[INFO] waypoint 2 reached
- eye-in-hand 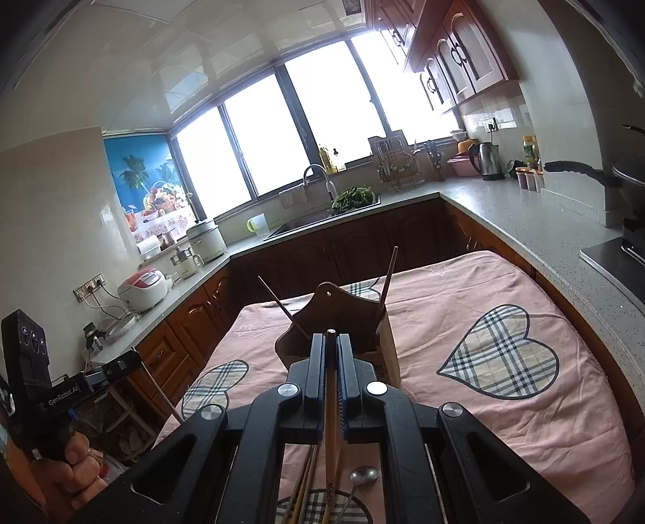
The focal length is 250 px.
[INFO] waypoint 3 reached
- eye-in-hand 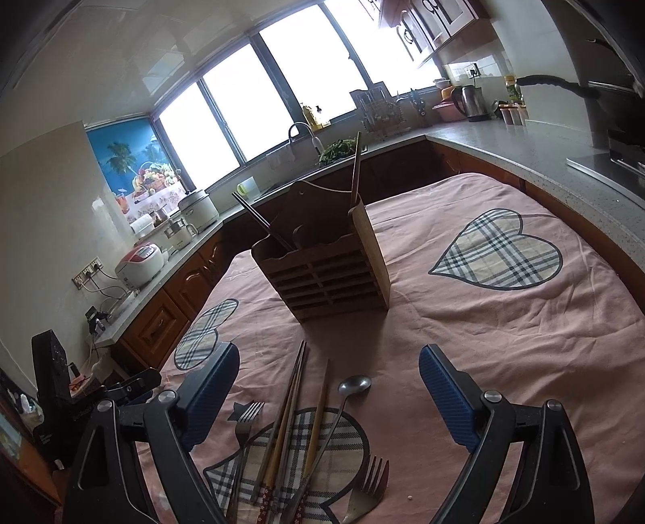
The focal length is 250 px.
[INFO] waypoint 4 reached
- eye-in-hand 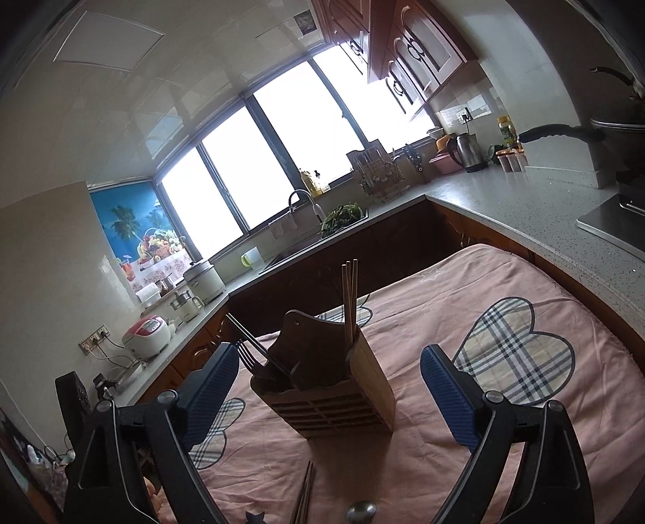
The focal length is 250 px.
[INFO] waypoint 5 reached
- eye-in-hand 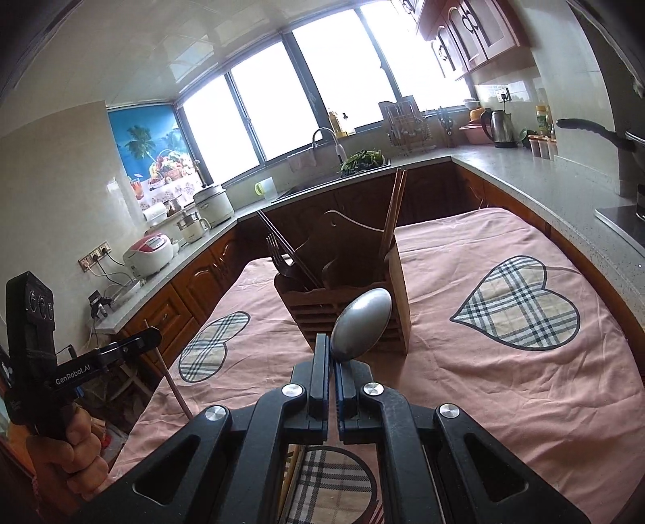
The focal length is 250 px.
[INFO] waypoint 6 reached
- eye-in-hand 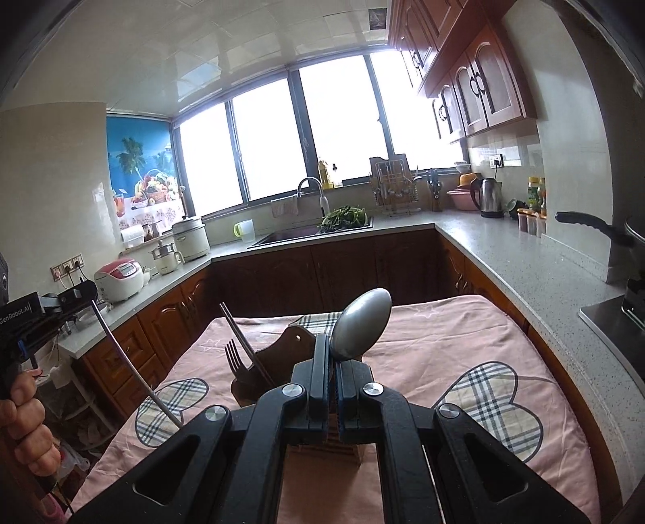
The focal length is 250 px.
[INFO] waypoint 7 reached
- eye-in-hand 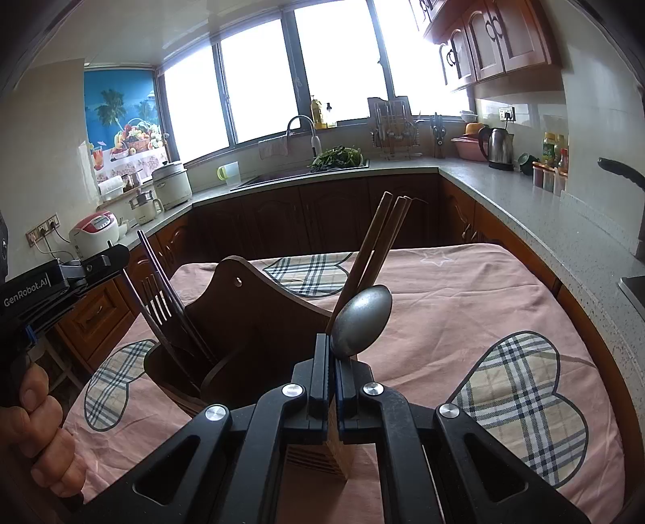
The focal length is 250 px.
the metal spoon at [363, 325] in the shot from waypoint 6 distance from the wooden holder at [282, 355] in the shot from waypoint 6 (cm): 23
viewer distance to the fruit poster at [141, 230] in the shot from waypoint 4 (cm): 182
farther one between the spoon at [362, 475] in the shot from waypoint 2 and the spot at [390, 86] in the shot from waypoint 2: spot at [390, 86] in the shot from waypoint 2
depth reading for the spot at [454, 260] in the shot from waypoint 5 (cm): 43
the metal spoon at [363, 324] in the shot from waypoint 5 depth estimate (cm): 10
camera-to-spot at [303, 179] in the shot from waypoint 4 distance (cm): 186
